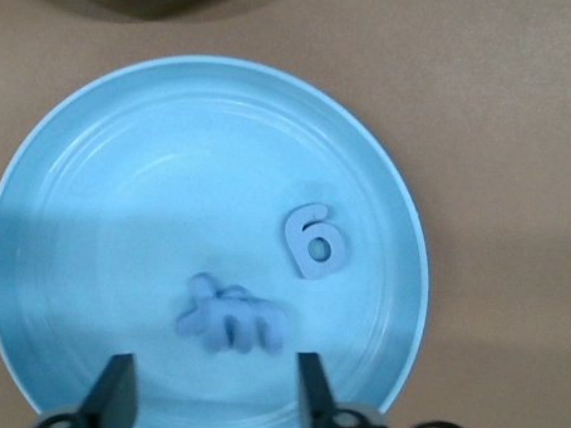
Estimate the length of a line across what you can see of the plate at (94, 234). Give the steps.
Physical size ≈ 19.0 cm
Opposite edges: (25, 396), (381, 147)
Size in pixels = √((381 - 25)² + (396 - 147)²) = 434 px
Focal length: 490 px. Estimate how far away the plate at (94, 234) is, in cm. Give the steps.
Distance = focal length × physical size / size in pixels = 490 × 19.0 / 434 = 21.5 cm
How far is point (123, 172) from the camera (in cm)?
23.4
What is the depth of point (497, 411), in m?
0.237
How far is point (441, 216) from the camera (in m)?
0.230
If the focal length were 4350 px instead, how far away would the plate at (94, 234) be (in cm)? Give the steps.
Distance = focal length × physical size / size in pixels = 4350 × 19.0 / 434 = 190.4 cm
